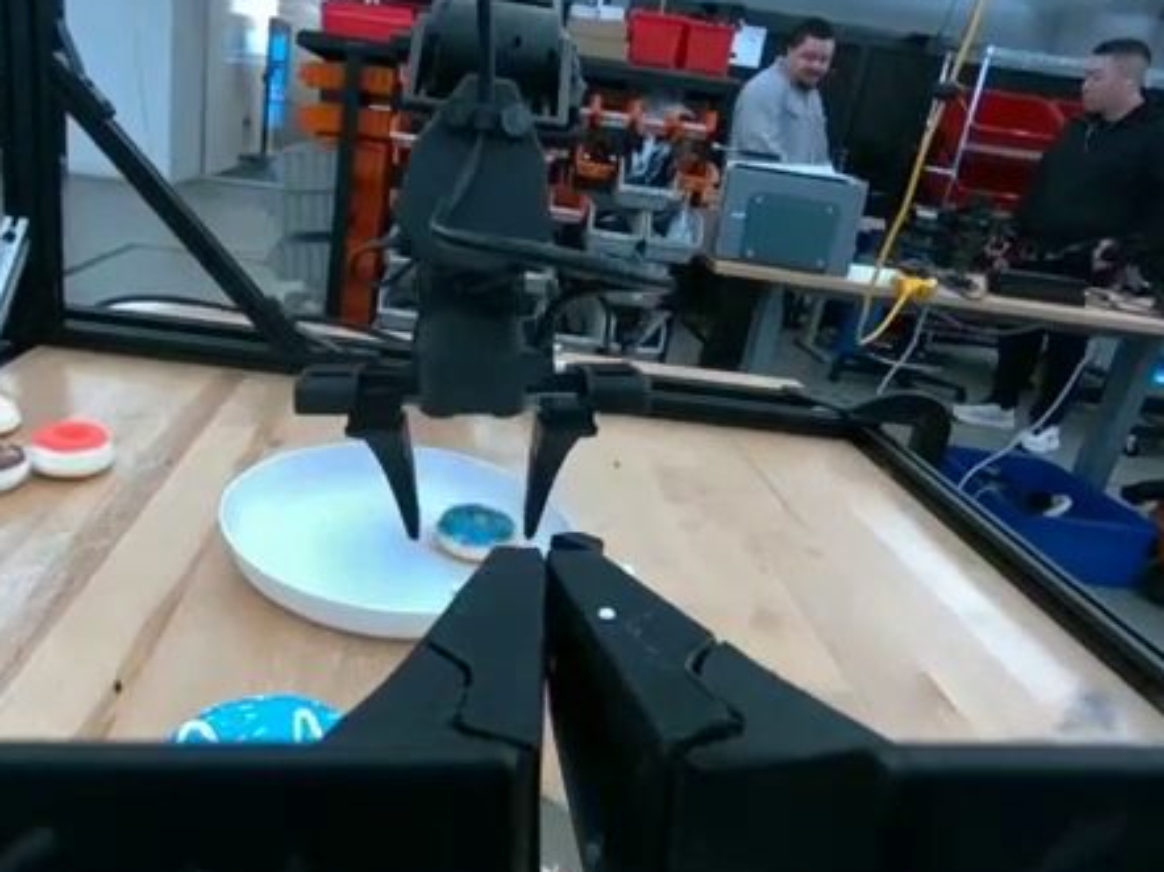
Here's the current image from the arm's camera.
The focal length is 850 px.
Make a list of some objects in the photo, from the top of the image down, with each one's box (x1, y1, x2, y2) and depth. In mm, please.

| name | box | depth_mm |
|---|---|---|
| red plastic bin | [321, 0, 416, 42] | 2559 |
| red plastic bin | [629, 11, 687, 68] | 2095 |
| red plastic bin | [679, 18, 737, 76] | 2100 |
| gray metal box | [711, 163, 866, 277] | 2109 |
| red frosted donut | [32, 419, 111, 453] | 519 |
| white frosted donut | [29, 419, 116, 479] | 510 |
| white plate | [219, 443, 571, 640] | 471 |
| blue plastic bin | [943, 448, 1159, 587] | 2257 |

